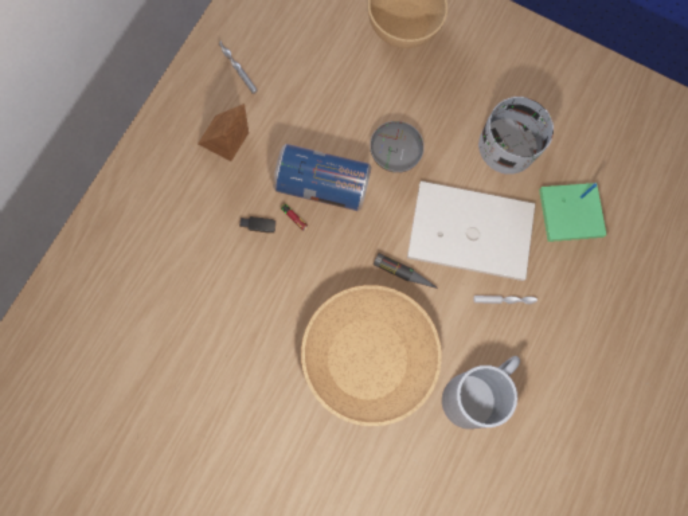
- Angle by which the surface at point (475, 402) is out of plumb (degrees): 90 degrees
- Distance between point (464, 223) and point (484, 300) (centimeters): 10.9 centimetres
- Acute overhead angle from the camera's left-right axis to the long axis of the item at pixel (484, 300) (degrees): 1 degree
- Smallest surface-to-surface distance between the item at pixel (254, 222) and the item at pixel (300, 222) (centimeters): 1.6 centimetres
